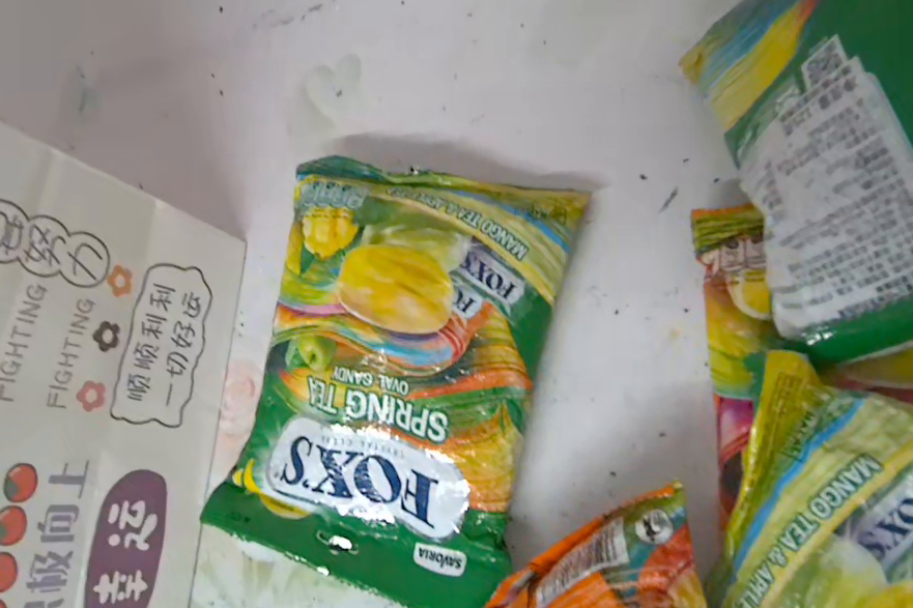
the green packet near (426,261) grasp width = 0.11 metres
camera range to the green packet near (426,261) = 0.28 metres
